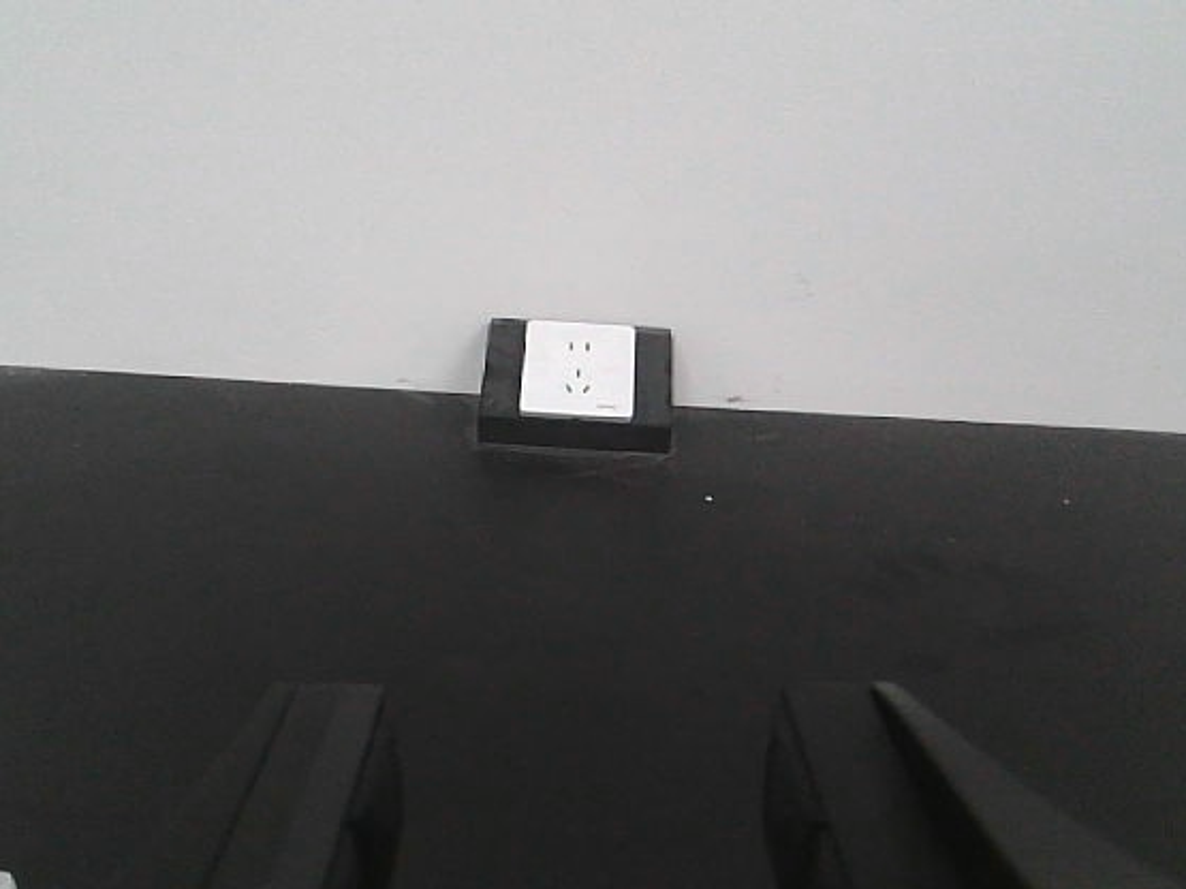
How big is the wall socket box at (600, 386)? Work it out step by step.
True size ≈ 14.3 cm
Edges: (483, 380), (668, 390)
Size in the image = √((668 − 483)² + (390 − 380)²) = 185 px
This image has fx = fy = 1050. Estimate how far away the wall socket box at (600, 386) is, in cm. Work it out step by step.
Depth = focal length × true size / size in the image = 1050 × 14.3 / 185 = 81.2 cm
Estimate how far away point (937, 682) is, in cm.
57.8
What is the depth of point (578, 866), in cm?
45.7
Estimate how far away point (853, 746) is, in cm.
10.0
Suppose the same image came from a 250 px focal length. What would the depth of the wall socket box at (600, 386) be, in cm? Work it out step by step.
Depth = focal length × true size / size in the image = 250 × 14.3 / 185 = 19.3 cm
